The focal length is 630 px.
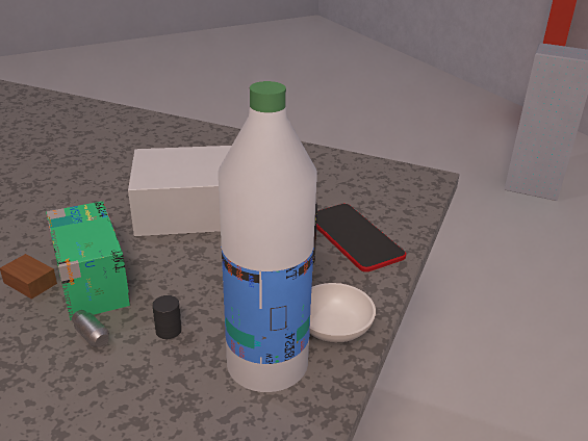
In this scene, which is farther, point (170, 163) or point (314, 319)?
point (170, 163)

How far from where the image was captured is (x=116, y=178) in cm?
102.3

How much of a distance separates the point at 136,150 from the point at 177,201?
134 mm

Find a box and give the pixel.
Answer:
(88, 259)

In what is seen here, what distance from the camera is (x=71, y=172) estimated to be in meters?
1.037

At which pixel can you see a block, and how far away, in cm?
[28, 276], 76.8 cm

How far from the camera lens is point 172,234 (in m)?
0.891

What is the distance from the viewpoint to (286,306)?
59.6 cm

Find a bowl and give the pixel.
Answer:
[339,312]

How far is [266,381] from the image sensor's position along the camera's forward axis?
64.4cm

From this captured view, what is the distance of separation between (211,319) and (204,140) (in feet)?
1.590

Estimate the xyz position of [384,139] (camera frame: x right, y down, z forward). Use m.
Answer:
(0.402, -0.359, 2.809)

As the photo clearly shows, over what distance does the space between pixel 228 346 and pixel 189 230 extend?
0.910 feet

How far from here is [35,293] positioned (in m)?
0.771

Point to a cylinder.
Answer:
(167,316)

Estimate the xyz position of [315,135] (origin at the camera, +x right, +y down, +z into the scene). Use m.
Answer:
(0.097, -0.379, 2.828)

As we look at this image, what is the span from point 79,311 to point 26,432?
0.150 metres

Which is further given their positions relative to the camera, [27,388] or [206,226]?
[206,226]

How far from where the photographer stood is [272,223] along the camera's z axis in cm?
54.1

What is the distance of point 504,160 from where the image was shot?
2665mm

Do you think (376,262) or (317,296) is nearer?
(317,296)
